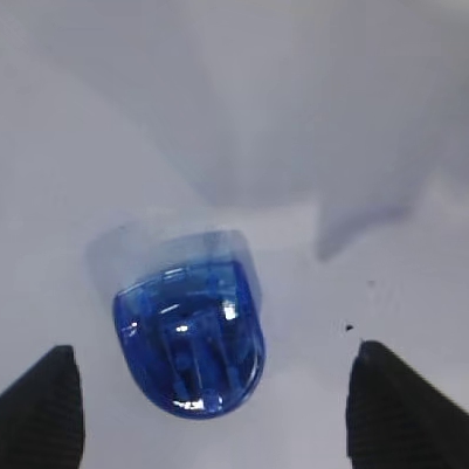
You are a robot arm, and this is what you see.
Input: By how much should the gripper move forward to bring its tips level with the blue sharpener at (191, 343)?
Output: 2.6 cm more.
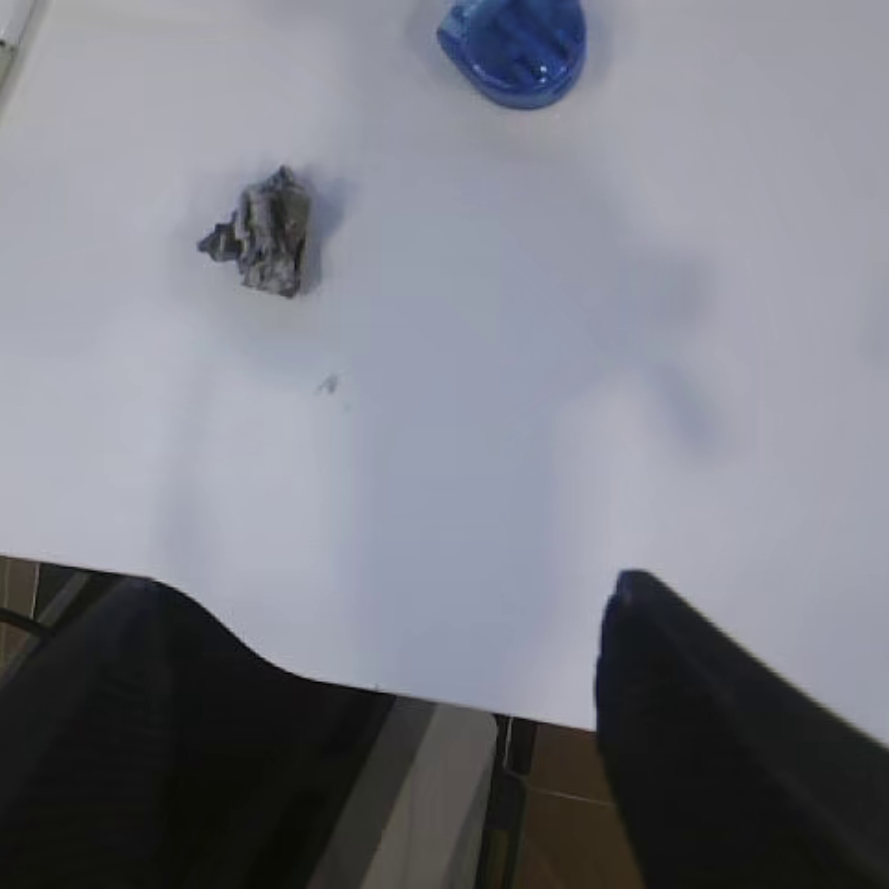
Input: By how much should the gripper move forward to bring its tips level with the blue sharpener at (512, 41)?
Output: 18.2 cm more.
